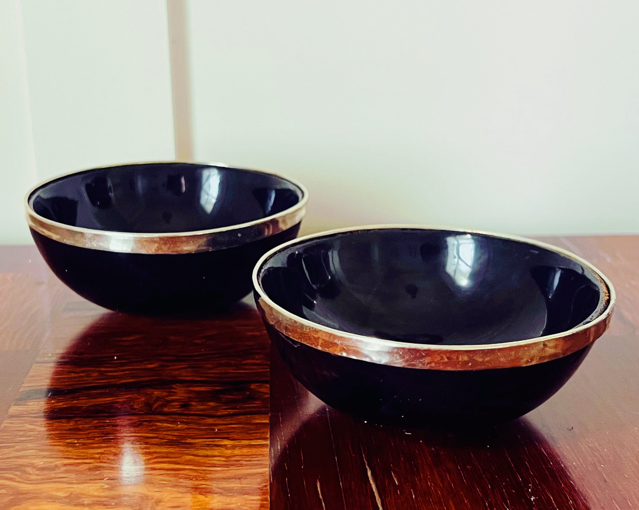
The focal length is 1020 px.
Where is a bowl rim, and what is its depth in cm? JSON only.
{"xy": [434, 351], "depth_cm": 34.3}
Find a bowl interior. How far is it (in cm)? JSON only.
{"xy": [432, 287], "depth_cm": 45.3}
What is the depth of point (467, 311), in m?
0.445
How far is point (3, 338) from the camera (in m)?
0.460
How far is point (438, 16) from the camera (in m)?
0.586
